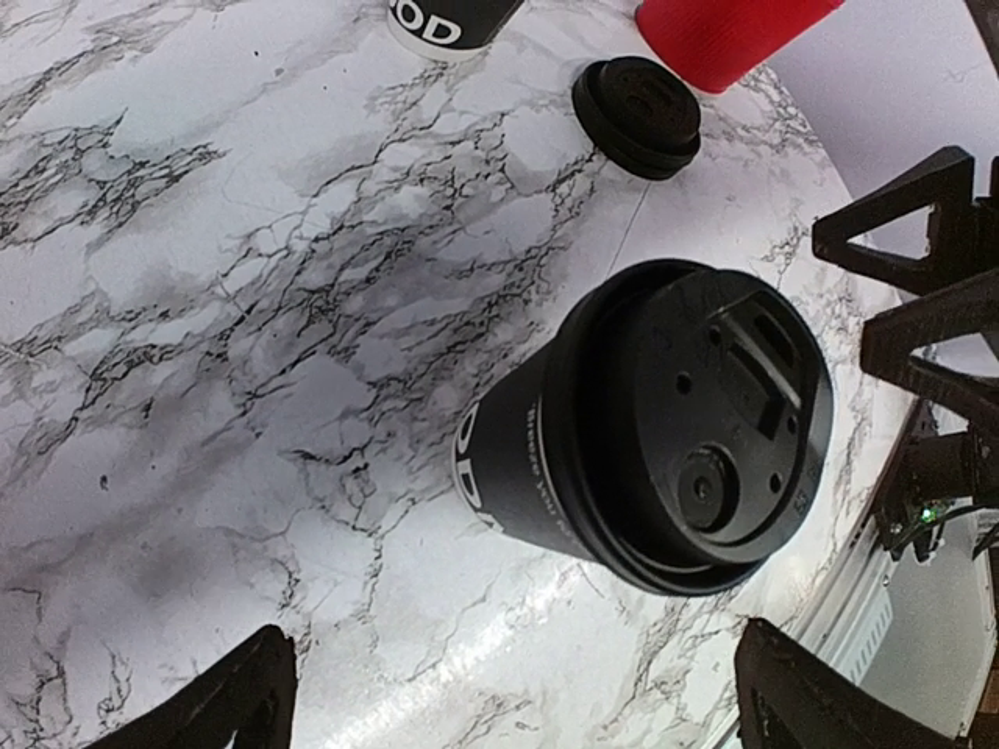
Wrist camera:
Answer farther or closer: relative to the camera, which way must the coffee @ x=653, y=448 move to reach the black lid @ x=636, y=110? Answer: farther
In the photo, does the black lid sit to the right or to the left of the fingertips? Answer: right
Hey, is the coffee off to the left of your fingertips? Answer: no
If the robot picked up the black lid, which way would it have to carry it in the image to reach the coffee, down or up? Answer: down
